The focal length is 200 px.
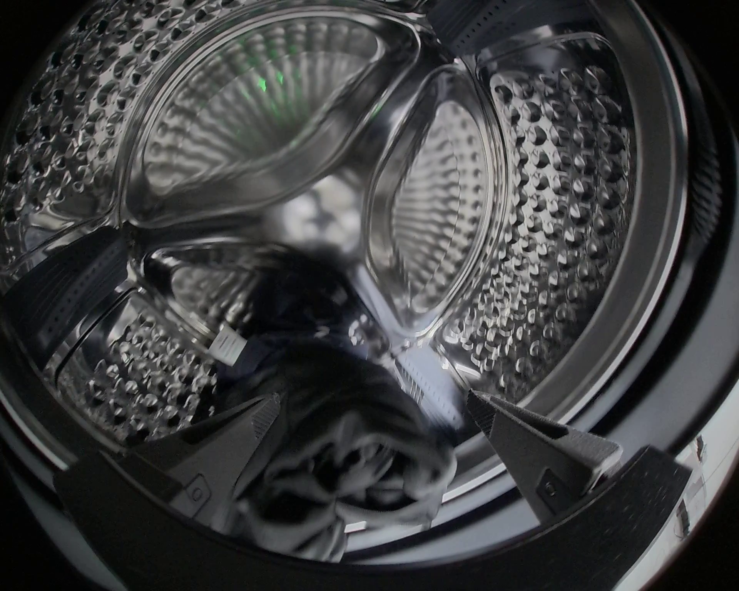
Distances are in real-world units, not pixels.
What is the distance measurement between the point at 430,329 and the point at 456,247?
141 millimetres

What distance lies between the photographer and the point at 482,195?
257 millimetres

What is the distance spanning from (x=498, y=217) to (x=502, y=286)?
0.10 meters

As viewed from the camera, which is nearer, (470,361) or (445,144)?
(445,144)

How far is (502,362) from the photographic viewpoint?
0.22 m

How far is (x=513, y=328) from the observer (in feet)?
0.73

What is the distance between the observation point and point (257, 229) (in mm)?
172

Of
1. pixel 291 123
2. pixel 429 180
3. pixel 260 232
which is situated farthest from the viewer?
pixel 429 180

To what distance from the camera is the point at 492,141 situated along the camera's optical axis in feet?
0.65

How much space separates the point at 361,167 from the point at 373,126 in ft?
0.14

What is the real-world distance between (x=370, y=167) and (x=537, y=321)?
252 millimetres

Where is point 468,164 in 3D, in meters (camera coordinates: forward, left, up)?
(0.230, -0.137, 0.181)

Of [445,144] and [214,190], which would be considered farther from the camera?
[445,144]

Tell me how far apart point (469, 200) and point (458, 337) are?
21.3 cm

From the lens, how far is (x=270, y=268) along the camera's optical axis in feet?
0.68

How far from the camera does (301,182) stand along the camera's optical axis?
0.16 metres

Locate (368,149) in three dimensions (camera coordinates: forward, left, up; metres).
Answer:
(0.155, 0.001, 0.130)

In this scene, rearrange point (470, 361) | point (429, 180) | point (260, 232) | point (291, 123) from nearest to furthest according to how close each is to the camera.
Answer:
1. point (291, 123)
2. point (260, 232)
3. point (429, 180)
4. point (470, 361)

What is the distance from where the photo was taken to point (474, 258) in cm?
29.5

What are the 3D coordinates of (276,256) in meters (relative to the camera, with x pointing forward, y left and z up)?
(0.193, 0.096, 0.039)

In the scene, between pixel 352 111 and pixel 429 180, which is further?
pixel 429 180

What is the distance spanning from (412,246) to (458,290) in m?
0.13

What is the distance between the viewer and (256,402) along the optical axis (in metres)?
0.08
